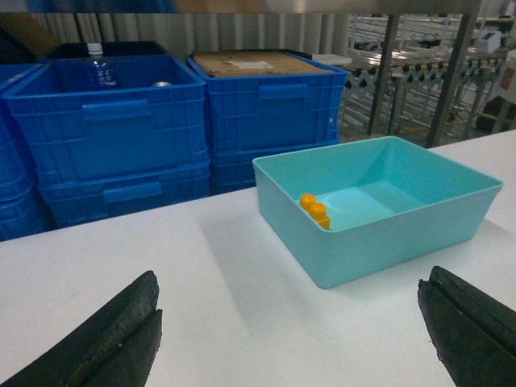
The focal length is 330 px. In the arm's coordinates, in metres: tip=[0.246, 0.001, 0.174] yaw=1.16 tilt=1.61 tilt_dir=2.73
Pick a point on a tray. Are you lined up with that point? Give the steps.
Tray: at (387, 234)
Spot straight below the gripper: below the image
Offset right in the image ≈ 0.146 m
Offset up in the image ≈ 0.260 m
Image right, in the arm's axes = (cos(yaw), sin(yaw)) = (cos(1.16), sin(1.16)) = (0.399, 0.917)
Image up, in the arm's axes = (-sin(yaw), cos(yaw)) = (-0.917, 0.399)
Move = offset right × image right + offset up × image up = 0.146 × (0.399, 0.917) + 0.260 × (-0.917, 0.399) = (-0.180, 0.238) m
Target = tip + move = (0.246, 0.001) + (-0.180, 0.238) = (0.066, 0.239) m
Distance to move = √((-0.180)² + 0.238²) = 0.298 m
Lined up (within 0.02 m)? 0.298 ≥ 0.02, so no
